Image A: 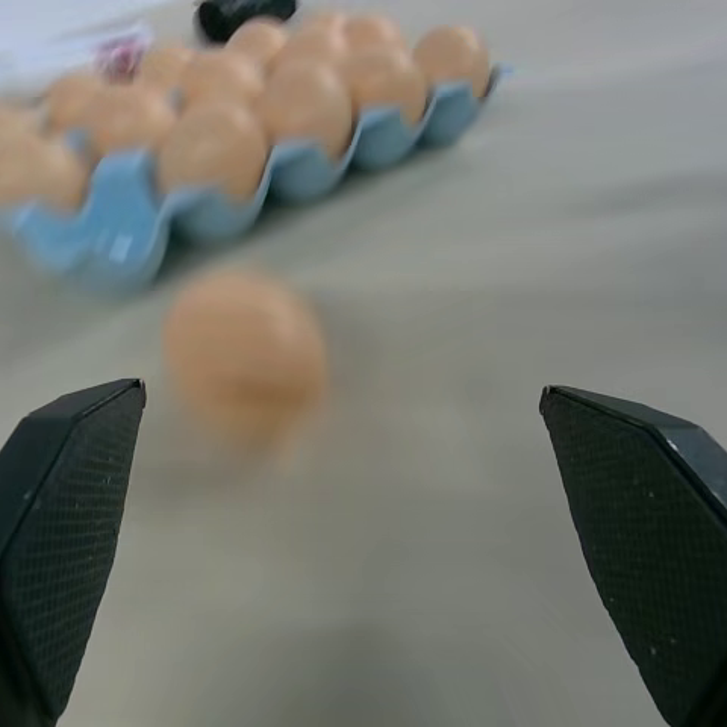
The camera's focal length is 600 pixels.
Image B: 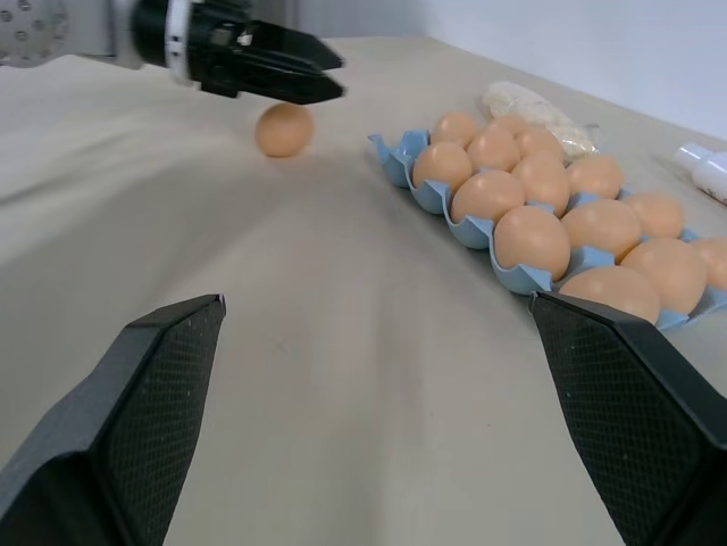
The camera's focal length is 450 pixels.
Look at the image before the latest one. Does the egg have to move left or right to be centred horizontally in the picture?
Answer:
right
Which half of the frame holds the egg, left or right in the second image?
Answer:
right
